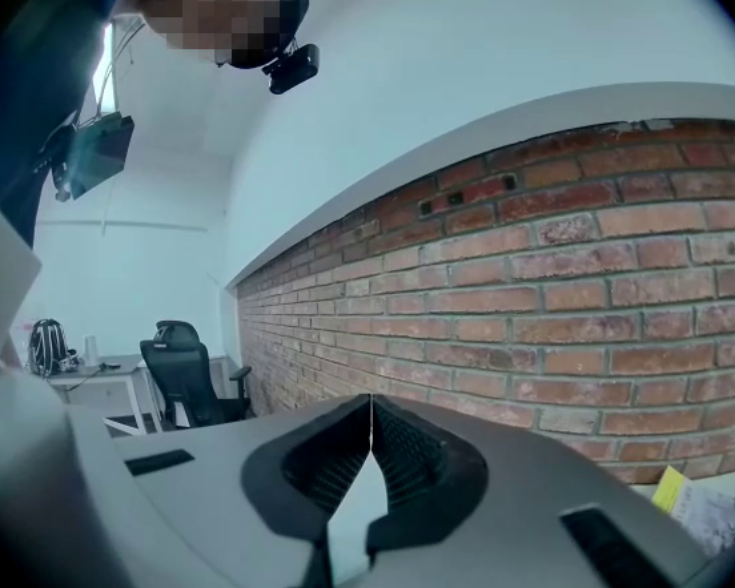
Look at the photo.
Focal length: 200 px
Please compare the point at 501,327 and the point at 248,402 and say which is nearer to the camera. Tell me briefly.

The point at 501,327 is in front.

Please compare the point at 310,147 and the point at 266,350 and say which is nearer to the camera. Tell me briefly.

The point at 310,147 is in front.

Please compare the point at 340,113 and the point at 503,413 and say which is nearer to the camera. Tell me briefly.

The point at 503,413 is in front.

distance from camera to the point at 450,246 (centimetres)? Tell me briefly.

The point at 450,246 sits about 41.7 cm away.

